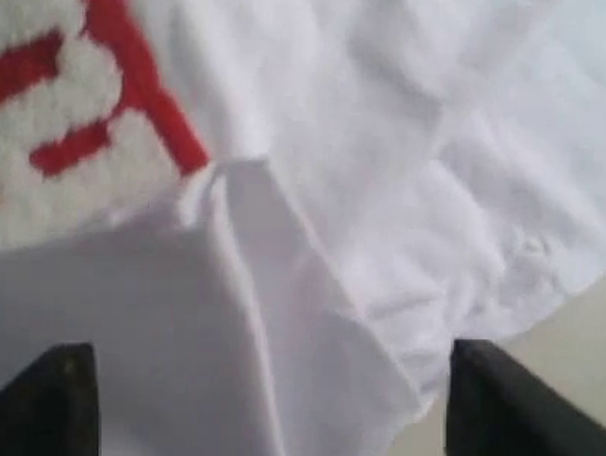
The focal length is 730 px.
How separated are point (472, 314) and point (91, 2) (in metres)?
0.157

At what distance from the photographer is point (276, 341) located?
197mm

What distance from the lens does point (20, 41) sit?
18.4 centimetres

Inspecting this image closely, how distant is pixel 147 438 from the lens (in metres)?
0.184

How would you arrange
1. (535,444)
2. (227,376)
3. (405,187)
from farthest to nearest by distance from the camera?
(405,187)
(227,376)
(535,444)

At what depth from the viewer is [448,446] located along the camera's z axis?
123mm

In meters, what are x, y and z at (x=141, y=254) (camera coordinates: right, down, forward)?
(-0.040, 0.007, 0.178)

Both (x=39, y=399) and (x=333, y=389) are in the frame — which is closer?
(x=39, y=399)

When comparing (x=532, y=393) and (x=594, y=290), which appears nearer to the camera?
(x=532, y=393)

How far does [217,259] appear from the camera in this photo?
0.572 feet

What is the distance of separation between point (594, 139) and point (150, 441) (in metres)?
0.216

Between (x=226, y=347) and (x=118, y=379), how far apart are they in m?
0.029

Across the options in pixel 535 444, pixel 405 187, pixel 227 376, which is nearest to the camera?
pixel 535 444

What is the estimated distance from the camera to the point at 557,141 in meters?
0.293

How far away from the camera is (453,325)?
0.248m

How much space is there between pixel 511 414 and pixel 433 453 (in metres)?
0.148

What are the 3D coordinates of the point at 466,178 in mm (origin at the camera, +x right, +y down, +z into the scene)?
(58, -18, 265)

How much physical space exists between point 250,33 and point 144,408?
0.388ft

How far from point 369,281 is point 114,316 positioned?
0.086m

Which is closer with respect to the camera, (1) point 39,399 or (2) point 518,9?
(1) point 39,399

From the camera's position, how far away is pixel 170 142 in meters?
0.201

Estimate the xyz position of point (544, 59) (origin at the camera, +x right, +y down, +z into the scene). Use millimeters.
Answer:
(96, -68, 298)

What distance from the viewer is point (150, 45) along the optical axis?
0.203 metres
